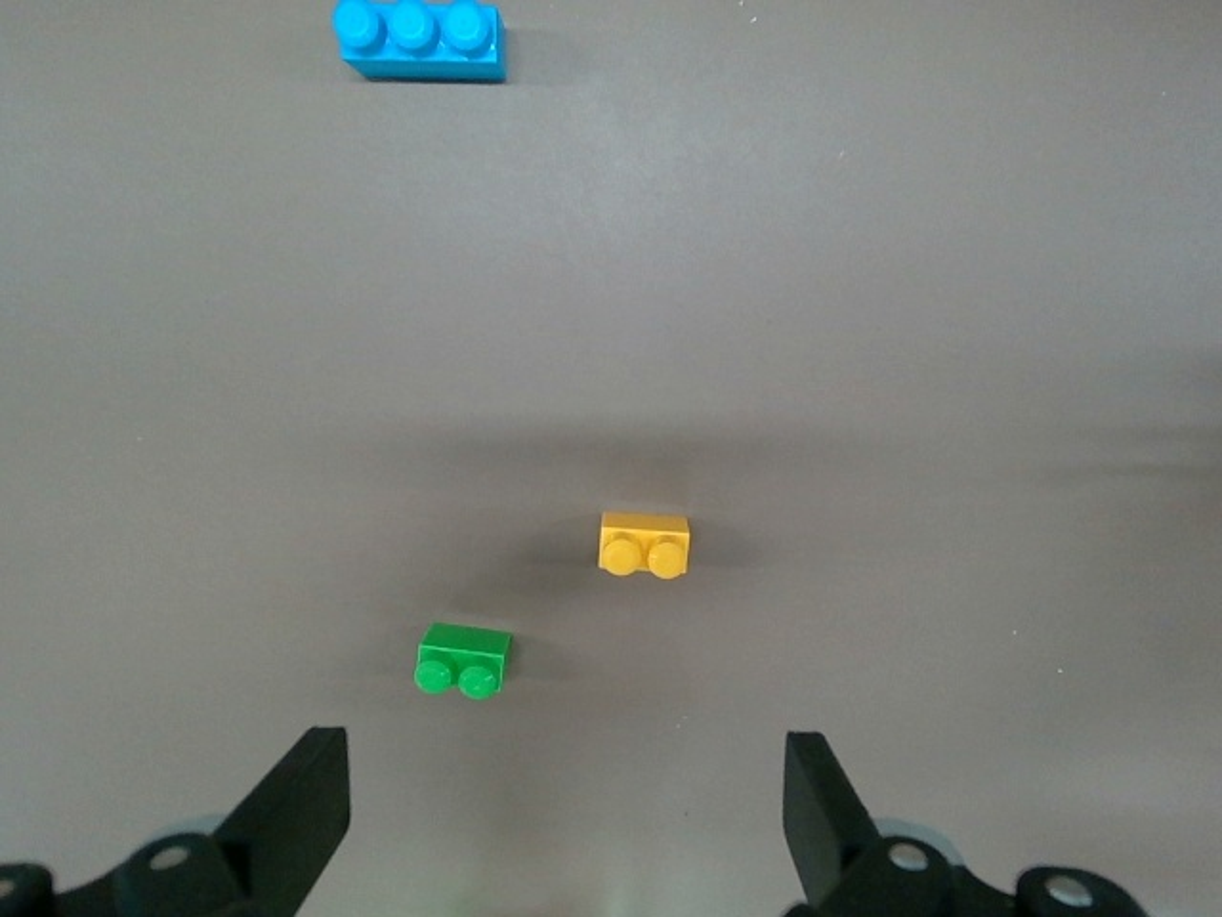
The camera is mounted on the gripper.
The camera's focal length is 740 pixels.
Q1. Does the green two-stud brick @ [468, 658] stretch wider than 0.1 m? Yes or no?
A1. No.

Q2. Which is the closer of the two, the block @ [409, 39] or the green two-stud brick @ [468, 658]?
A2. The block, it seems.

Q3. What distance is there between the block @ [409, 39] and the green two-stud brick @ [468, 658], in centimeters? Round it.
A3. Somewhere around 40 cm.

